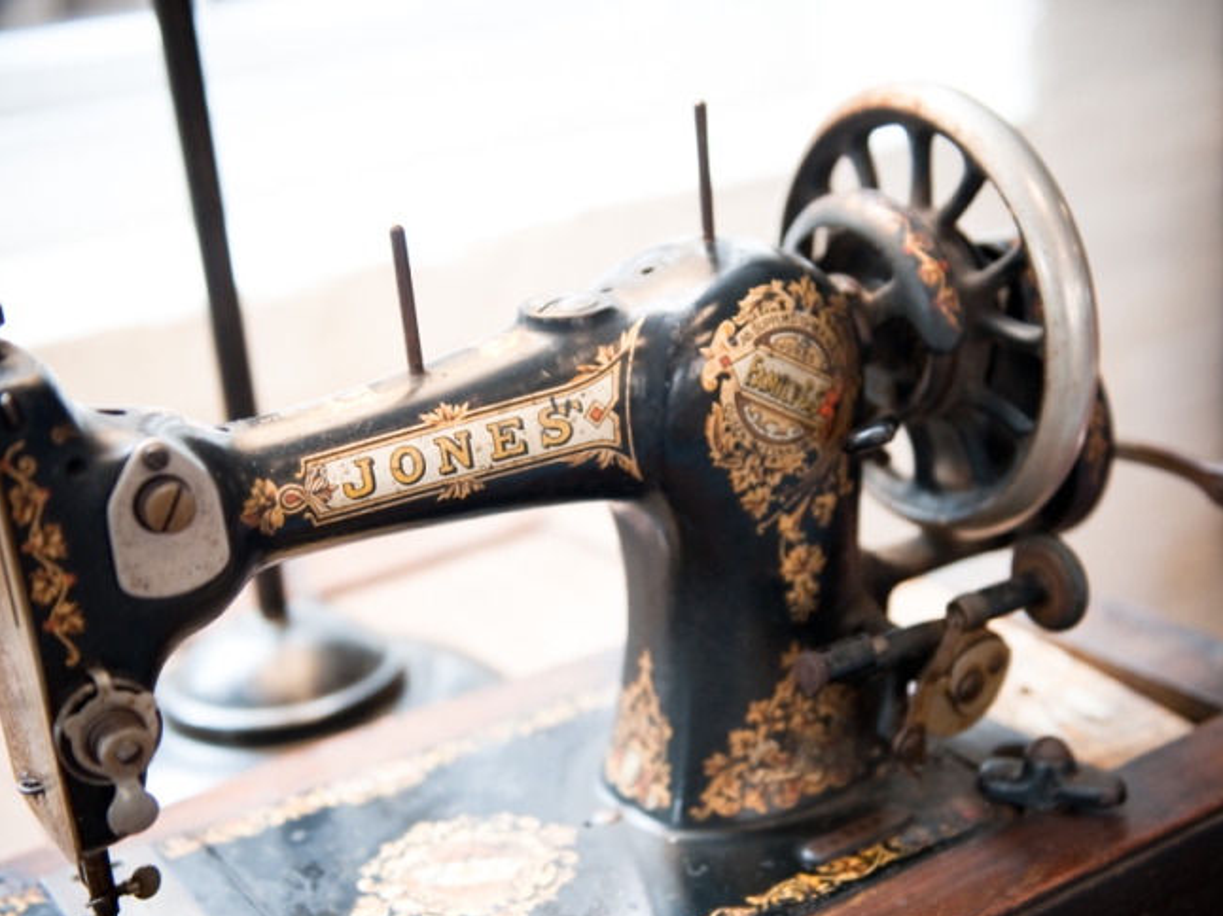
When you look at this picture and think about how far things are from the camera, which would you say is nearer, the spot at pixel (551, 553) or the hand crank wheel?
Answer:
hand crank wheel
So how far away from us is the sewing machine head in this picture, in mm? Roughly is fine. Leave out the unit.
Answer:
672
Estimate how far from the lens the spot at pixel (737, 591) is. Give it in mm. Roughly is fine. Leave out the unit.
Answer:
703
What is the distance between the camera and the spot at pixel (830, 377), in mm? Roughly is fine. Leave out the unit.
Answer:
684
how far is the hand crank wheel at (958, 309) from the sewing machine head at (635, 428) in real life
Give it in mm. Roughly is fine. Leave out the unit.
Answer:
99
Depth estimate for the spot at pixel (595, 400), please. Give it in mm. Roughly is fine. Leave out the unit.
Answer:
667
